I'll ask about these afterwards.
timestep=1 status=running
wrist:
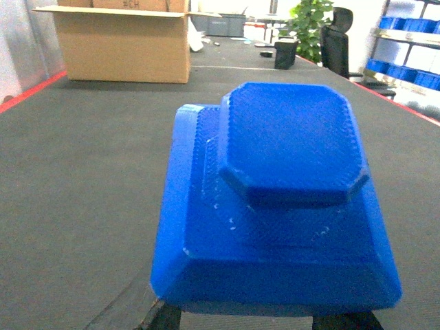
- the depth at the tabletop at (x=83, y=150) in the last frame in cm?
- The camera is 60.1 cm from the tabletop at (x=83, y=150) in the last frame.
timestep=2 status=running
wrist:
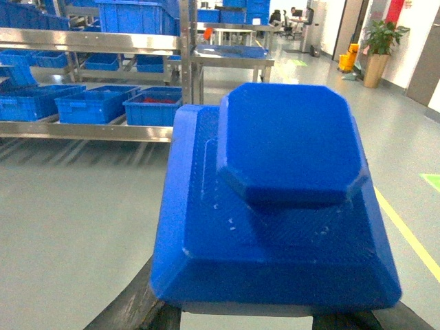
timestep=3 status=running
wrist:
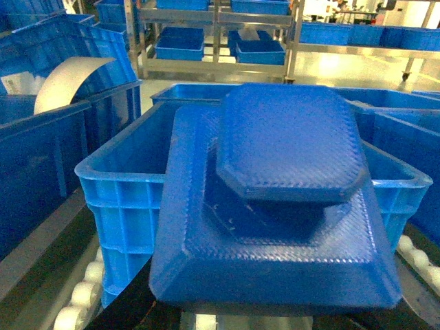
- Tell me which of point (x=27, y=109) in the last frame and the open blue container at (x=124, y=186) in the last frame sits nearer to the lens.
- Pretty sure it's the open blue container at (x=124, y=186) in the last frame.
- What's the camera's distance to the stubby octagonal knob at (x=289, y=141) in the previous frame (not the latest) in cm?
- The stubby octagonal knob at (x=289, y=141) in the previous frame (not the latest) sits about 5.8 cm away.
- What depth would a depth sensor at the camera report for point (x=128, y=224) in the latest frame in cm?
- I'd estimate 24.8 cm.
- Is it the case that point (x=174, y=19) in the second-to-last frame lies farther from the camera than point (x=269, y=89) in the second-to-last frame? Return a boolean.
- true
